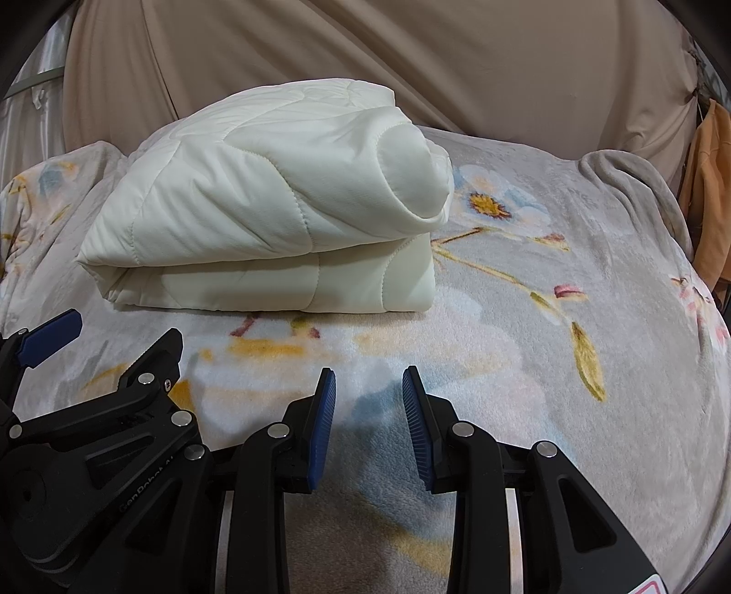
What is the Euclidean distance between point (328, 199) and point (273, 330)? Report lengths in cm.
9.0cm
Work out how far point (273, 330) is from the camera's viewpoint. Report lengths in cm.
15.8cm
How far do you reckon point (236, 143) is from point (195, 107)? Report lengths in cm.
57.3cm
